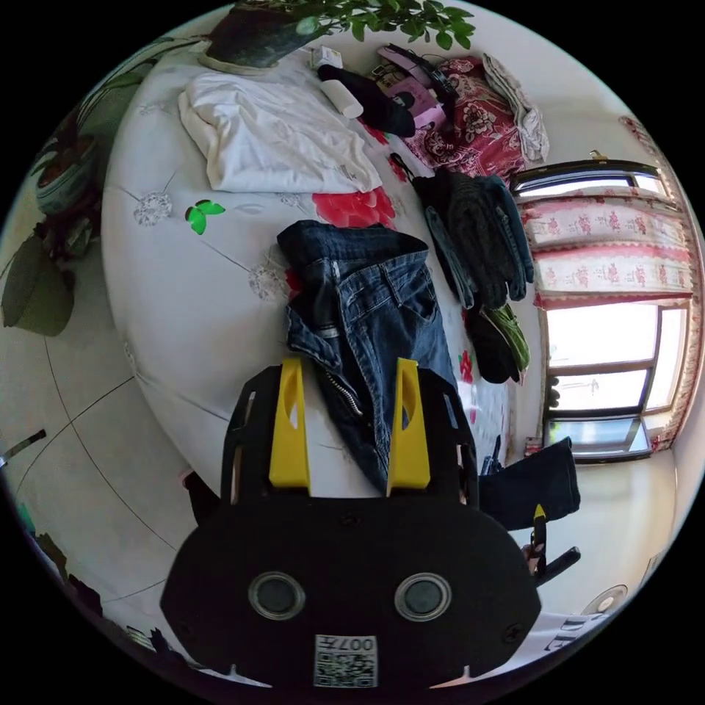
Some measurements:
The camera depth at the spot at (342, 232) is twenty-one centimetres.
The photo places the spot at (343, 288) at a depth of nineteen centimetres.
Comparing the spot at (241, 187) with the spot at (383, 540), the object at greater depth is the spot at (241, 187).
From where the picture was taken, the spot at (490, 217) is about thirty-five centimetres away.
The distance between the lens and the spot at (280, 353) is eighteen centimetres.
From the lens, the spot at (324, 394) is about twenty centimetres away.
